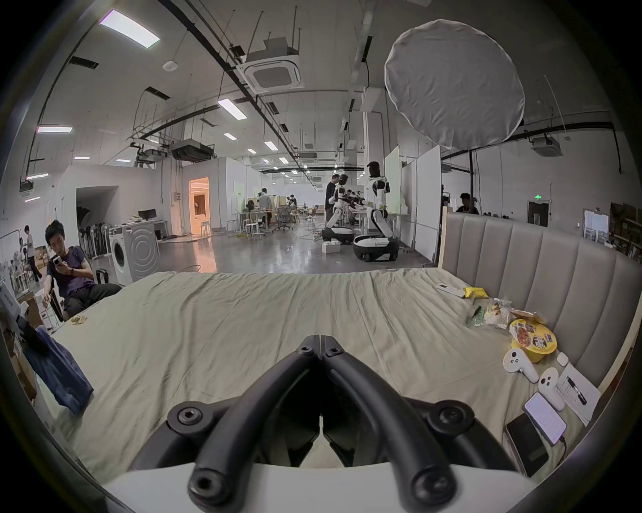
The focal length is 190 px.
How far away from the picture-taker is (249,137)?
20.322ft

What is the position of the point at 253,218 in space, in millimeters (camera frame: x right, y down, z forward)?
(-2219, -1238, 5858)

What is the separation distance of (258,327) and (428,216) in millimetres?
2931

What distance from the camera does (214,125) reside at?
5.080 metres

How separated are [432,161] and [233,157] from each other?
7.307 metres

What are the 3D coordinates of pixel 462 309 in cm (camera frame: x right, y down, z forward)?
(53.0, 19.7, 57.0)

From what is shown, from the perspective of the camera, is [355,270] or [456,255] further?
[355,270]

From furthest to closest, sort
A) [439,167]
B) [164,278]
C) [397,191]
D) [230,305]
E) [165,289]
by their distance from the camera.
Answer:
[397,191] → [439,167] → [164,278] → [165,289] → [230,305]

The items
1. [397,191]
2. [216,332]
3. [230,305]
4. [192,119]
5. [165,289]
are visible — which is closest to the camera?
[216,332]

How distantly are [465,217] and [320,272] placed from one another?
1.975 metres

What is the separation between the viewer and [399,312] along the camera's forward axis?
617 mm

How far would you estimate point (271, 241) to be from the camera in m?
4.743

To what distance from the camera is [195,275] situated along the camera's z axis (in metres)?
0.985

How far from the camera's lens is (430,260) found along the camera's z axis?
2.543m

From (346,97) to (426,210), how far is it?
492.8 centimetres

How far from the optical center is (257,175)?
6.742 m

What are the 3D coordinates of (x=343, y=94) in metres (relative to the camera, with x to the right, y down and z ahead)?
(0.703, -5.226, 4.622)

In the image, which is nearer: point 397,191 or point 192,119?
point 397,191

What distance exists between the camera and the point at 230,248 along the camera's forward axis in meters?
4.122

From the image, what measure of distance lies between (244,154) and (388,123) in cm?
558.7

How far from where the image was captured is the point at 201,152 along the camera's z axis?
529.4cm

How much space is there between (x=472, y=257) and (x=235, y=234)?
617.6cm

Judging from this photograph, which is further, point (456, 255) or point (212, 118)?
point (212, 118)
